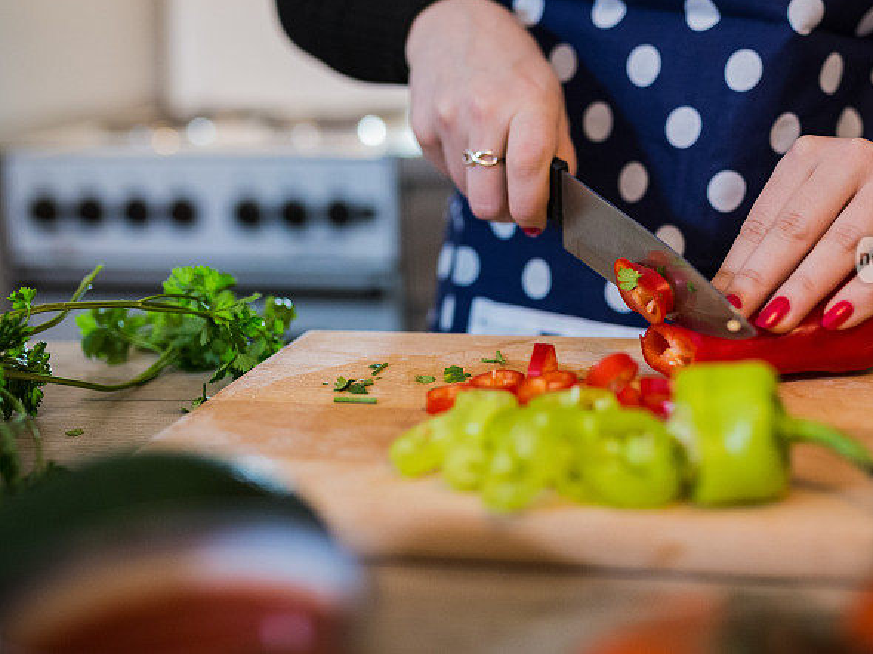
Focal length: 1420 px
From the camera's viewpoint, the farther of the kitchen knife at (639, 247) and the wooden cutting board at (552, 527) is the kitchen knife.
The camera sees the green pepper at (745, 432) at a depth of 51.0cm.
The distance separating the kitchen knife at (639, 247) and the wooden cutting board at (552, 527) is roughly 20.0cm.
